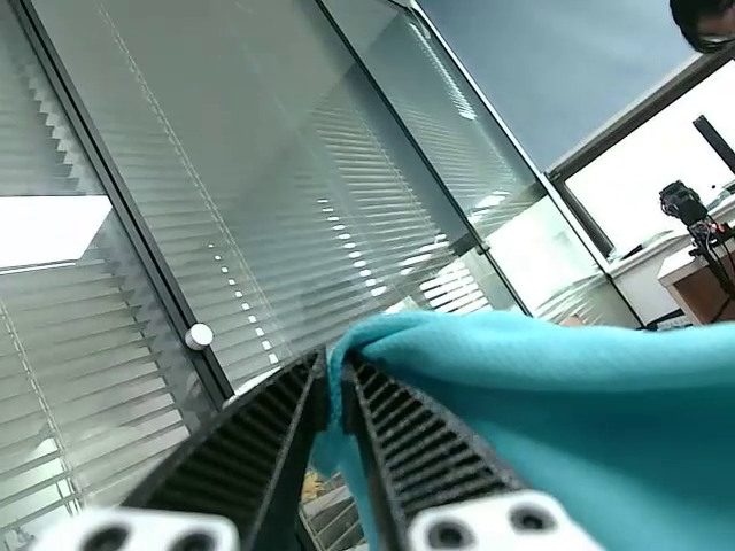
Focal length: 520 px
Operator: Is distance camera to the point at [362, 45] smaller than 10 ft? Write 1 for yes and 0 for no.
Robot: 1
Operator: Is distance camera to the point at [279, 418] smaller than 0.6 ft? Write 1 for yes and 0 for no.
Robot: 1
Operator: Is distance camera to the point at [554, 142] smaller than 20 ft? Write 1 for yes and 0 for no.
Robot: 1
